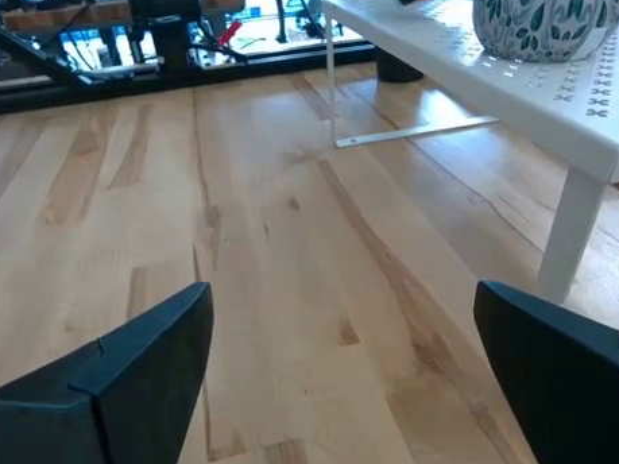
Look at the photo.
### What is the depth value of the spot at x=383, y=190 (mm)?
369 mm.

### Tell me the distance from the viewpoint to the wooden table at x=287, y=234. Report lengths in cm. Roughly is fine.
33 cm.

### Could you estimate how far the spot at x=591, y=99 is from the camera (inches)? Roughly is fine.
6 in.

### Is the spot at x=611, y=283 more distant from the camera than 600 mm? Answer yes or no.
No.

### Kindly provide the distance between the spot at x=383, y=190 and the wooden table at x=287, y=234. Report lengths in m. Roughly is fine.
0.09 m.

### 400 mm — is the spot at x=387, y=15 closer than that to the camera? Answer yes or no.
Yes.

